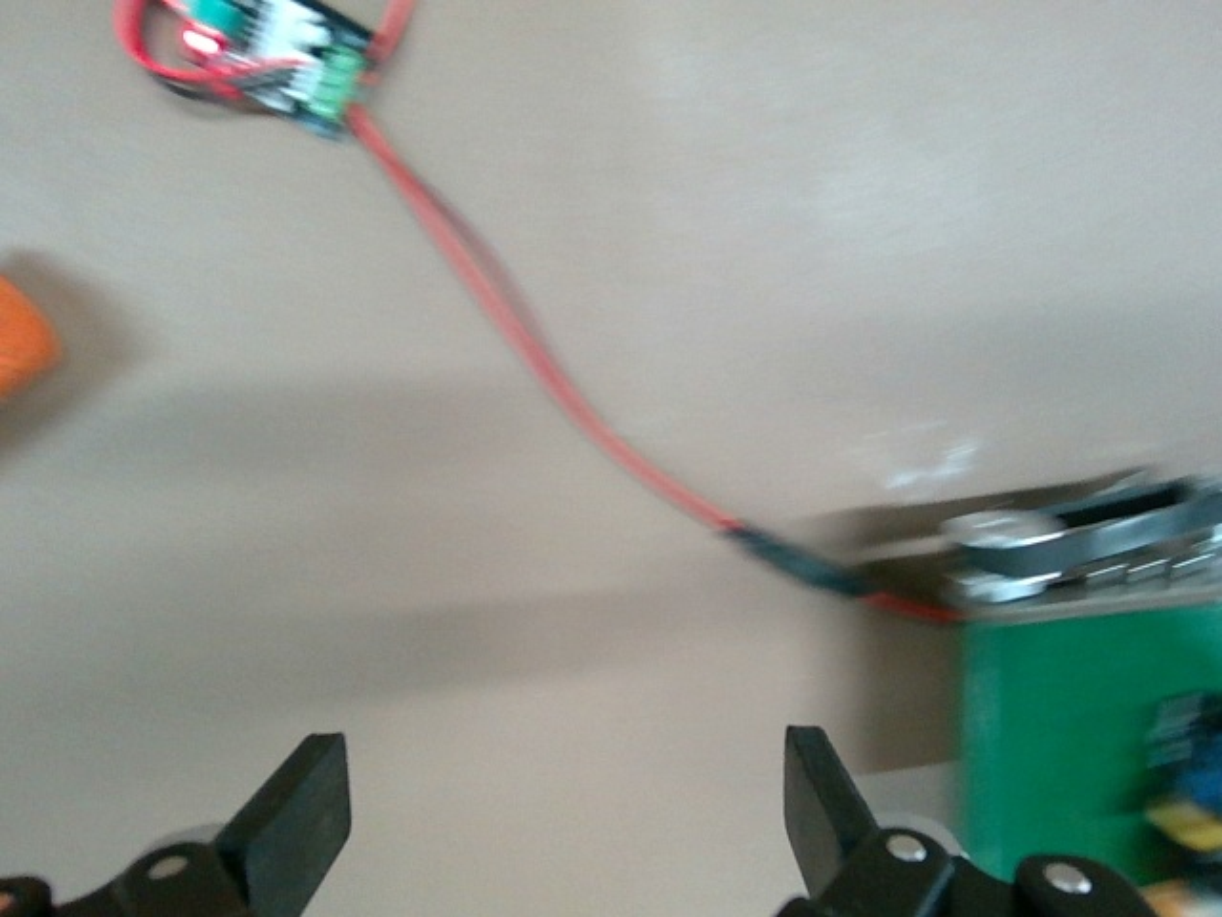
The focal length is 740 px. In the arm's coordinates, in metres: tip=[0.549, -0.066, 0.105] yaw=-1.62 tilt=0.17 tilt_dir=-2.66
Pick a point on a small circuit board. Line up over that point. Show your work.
Small circuit board: pixel (291, 52)
Going straight down, the gripper lands at: (562, 561)
Gap right in the picture ≈ -0.075 m
Gap up in the picture ≈ 0.170 m
Picture right, in the arm's axes = (cos(yaw), sin(yaw)) = (cos(-1.62), sin(-1.62)) = (-0.049, -0.999)
Picture up, in the arm's axes = (-sin(yaw), cos(yaw)) = (0.999, -0.049)
Move = gap right × picture right + gap up × picture up = -0.075 × (-0.049, -0.999) + 0.170 × (0.999, -0.049) = (0.174, 0.067) m
Goal = tip + move = (0.549, -0.066) + (0.174, 0.067) = (0.723, 0.001) m
Distance to move = √(0.174² + 0.067²) = 0.186 m
Lined up before the move (within 0.02 m)? 0.186 ≥ 0.02, so no
